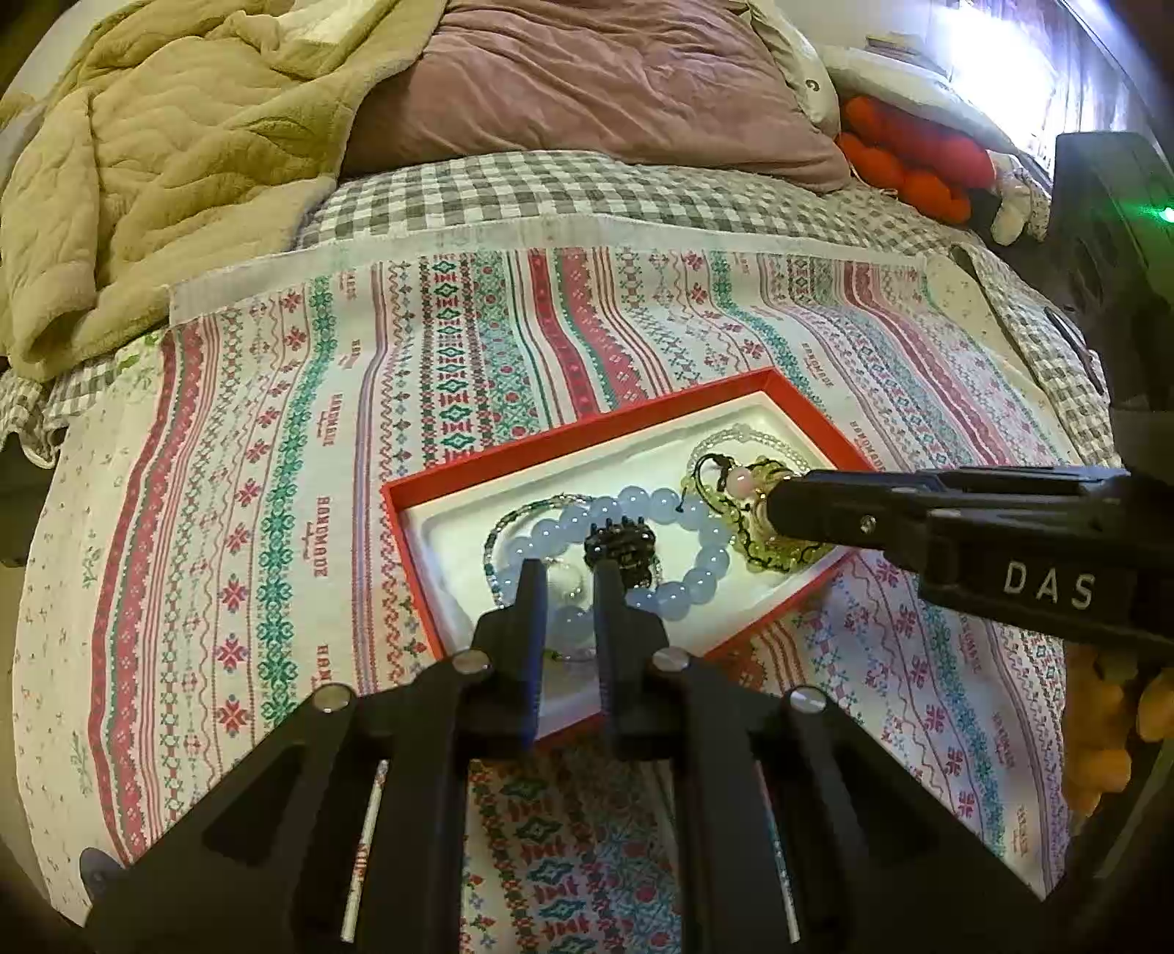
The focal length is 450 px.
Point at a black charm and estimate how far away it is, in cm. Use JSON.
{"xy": [620, 542], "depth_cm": 14.3}
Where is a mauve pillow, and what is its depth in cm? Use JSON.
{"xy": [602, 80], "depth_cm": 44.6}
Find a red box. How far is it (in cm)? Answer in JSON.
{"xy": [588, 432], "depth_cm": 16.9}
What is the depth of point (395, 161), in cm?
43.1
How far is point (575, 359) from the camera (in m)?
0.264
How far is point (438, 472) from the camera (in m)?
0.146
